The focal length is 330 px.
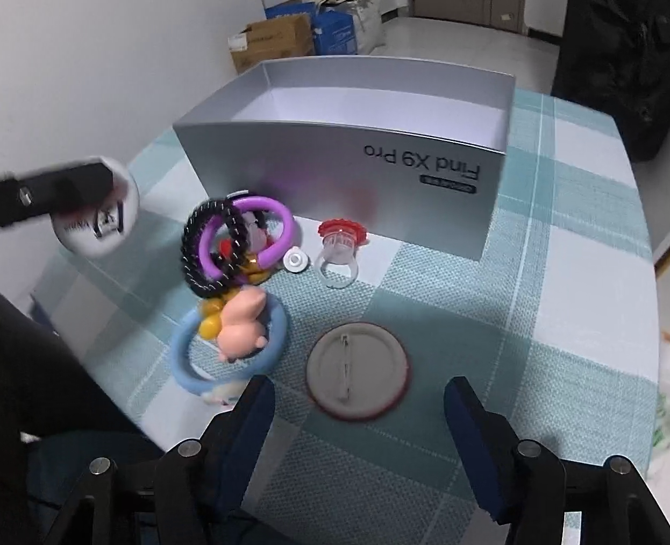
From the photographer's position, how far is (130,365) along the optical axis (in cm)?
15.0

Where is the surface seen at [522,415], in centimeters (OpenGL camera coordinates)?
(7.2, -5.5, -10.5)

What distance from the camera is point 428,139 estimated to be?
11.2 cm

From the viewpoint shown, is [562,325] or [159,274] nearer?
[562,325]

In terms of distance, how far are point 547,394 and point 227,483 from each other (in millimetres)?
120

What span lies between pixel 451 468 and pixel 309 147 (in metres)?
0.144

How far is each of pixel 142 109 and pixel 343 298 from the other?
1.087 metres

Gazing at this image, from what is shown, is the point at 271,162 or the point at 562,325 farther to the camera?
the point at 271,162

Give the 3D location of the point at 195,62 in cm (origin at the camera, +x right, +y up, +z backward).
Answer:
(-50.1, 74.0, -92.2)

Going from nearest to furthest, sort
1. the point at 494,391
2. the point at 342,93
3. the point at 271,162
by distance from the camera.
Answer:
the point at 494,391 → the point at 271,162 → the point at 342,93

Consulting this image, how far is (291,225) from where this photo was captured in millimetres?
164

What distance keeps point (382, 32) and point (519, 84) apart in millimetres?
723

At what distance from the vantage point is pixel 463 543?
0.267ft

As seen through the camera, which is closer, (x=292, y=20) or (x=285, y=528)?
(x=285, y=528)

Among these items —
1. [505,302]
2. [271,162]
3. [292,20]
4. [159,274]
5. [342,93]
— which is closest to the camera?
[505,302]

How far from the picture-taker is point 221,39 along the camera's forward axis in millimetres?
953

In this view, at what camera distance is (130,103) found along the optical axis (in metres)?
0.800

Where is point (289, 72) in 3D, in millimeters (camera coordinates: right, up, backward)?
(-37, 149, -214)

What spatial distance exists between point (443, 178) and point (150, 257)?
18.2 cm

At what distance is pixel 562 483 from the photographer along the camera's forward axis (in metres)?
0.049

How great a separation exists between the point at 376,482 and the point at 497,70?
166.5 cm

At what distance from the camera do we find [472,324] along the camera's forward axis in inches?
5.19

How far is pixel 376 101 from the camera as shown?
206 millimetres
